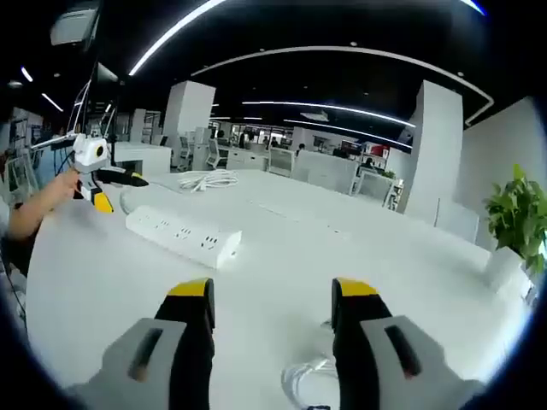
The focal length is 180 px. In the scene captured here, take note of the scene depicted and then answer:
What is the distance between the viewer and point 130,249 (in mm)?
207

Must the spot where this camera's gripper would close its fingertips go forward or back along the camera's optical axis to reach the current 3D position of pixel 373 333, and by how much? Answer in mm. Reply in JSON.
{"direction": "back", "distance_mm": 78}

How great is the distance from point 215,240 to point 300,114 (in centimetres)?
517.3

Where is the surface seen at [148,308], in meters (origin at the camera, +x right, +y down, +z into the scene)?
(-0.134, 0.113, 0.133)

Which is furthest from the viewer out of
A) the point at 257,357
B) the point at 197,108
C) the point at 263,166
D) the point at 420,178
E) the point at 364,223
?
the point at 197,108

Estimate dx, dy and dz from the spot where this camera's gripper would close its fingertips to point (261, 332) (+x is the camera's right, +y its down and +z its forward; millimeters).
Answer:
(-24, 76, 20)

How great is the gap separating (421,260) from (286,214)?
0.394 meters

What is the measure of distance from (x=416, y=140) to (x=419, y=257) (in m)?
2.356

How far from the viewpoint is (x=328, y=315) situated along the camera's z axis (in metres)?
0.179

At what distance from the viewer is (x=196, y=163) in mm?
3931

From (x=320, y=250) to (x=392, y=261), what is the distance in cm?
17.3

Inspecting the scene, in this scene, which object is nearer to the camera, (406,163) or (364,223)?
(364,223)

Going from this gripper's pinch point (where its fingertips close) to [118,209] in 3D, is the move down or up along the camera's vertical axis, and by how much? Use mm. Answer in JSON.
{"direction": "up", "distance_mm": 40}

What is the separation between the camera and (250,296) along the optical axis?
195 millimetres

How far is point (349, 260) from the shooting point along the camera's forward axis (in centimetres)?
30.8

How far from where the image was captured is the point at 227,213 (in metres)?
0.422

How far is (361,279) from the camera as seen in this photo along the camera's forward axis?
9.95 inches

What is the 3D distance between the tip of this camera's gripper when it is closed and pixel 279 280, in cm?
11.7

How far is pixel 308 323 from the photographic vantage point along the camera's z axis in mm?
166

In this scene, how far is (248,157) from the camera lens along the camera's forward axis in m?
3.078

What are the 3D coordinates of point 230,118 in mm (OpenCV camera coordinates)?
(-1366, -2693, 5175)

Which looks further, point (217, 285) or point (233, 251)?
point (233, 251)

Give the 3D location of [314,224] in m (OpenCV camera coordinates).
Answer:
(0.106, 0.055, 0.452)

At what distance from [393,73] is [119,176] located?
361.9 cm

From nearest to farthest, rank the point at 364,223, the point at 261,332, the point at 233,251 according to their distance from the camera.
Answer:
the point at 261,332 → the point at 233,251 → the point at 364,223

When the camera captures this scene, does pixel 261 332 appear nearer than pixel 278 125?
Yes

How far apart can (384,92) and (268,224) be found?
13.015 feet
